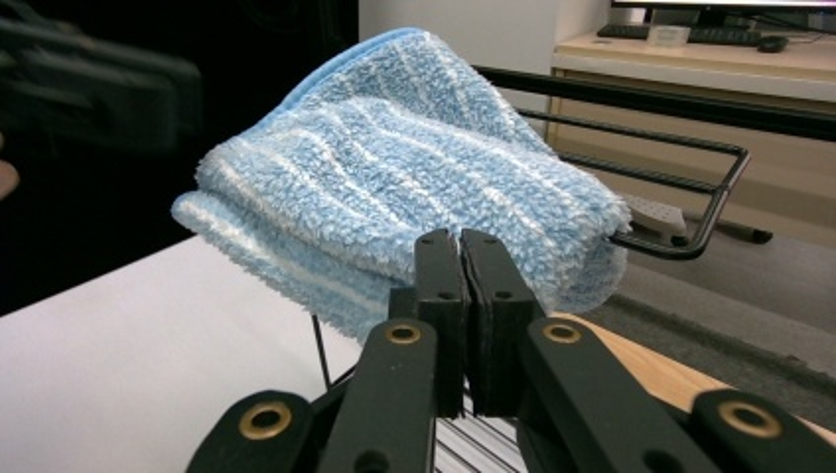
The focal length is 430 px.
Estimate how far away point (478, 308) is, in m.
0.08
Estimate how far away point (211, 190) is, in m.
0.18
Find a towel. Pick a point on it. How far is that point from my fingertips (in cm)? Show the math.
Where the fingertips would meet: at (450, 269), depth ≈ 11.2 cm
Towel: at (393, 152), depth ≈ 16.6 cm
Ahead = object depth − fingertip depth = 16.6 − 11.2 = 5.4 cm
Right of the fingertips ≈ -1.8 cm
Down from the fingertips ≈ -4.1 cm
Distance = √(ahead² + right² + down²) = √(5.4² + (-1.8)² + (-4.1)²) = 7.0 cm
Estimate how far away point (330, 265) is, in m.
0.16
